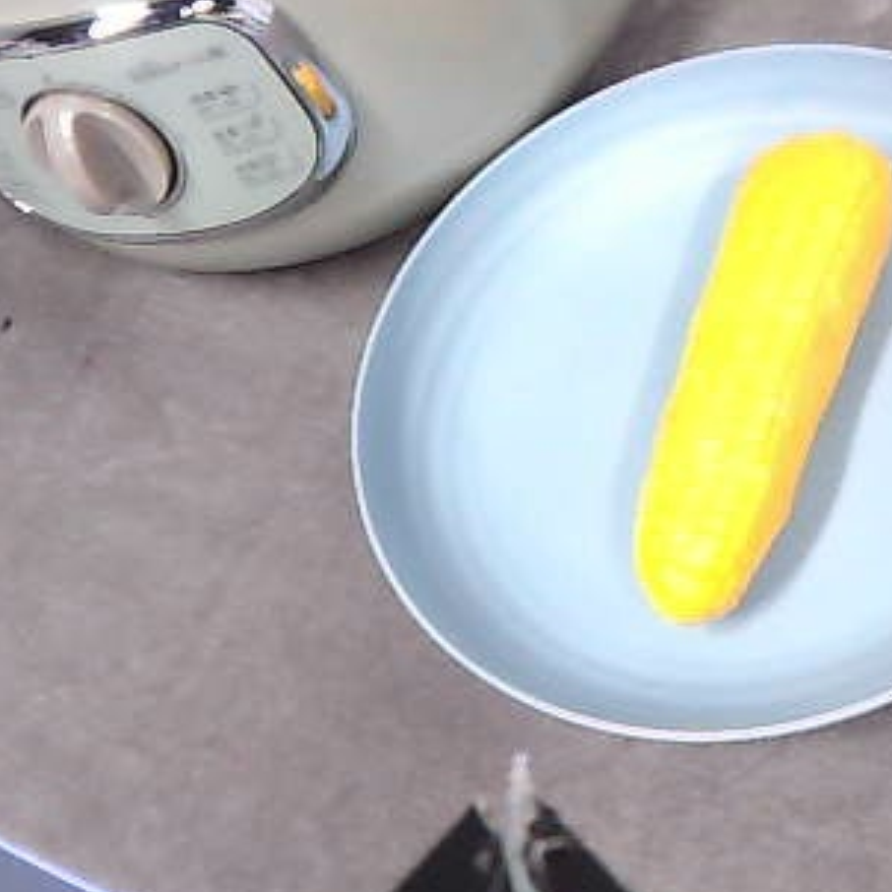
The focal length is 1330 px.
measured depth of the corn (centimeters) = 32.6
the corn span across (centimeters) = 3.7
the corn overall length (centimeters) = 13.1
